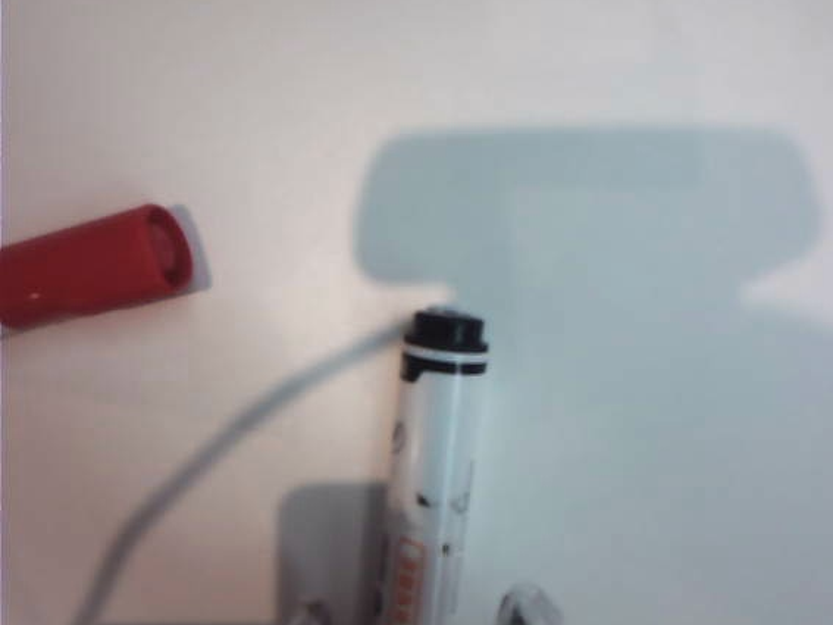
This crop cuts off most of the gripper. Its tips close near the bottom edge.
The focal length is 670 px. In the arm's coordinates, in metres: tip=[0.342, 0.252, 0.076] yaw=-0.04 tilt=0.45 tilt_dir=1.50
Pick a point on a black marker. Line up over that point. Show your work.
Black marker: at (429, 508)
Where the gripper would land: (426, 546)
Gap right in the picture ≈ 0.000 m
Gap up in the picture ≈ 0.007 m
Picture right, in the arm's axes = (cos(yaw), sin(yaw)) = (cos(-0.04), sin(-0.04)) = (0.999, -0.040)
Picture up, in the arm's axes = (-sin(yaw), cos(yaw)) = (0.040, 0.999)
Move = gap right × picture right + gap up × picture up = 0.000 × (0.999, -0.040) + 0.007 × (0.040, 0.999) = (0.000, 0.007) m
Goal = tip + move = (0.342, 0.252) + (0.000, 0.007) = (0.342, 0.259) m
Distance to move = √(0.000² + 0.007²) = 0.007 m
Lined up already (within 0.02 m)? 0.007 < 0.02, so yes
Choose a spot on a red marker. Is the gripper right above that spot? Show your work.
Red marker: at (93, 266)
Where the gripper would land: (426, 546)
Gap right in the picture ≈ -0.057 m
Gap up in the picture ≈ 0.048 m
Picture right, in the arm's axes = (cos(yaw), sin(yaw)) = (cos(-0.04), sin(-0.04)) = (0.999, -0.040)
Picture up, in the arm's axes = (-sin(yaw), cos(yaw)) = (0.040, 0.999)
Move = gap right × picture right + gap up × picture up = -0.057 × (0.999, -0.040) + 0.048 × (0.040, 0.999) = (-0.055, 0.050) m
Goal = tip + move = (0.342, 0.252) + (-0.055, 0.050) = (0.287, 0.302) m
Distance to move = √((-0.055)² + 0.050²) = 0.074 m
Lined up (within 0.02 m)? 0.074 ≥ 0.02, so no
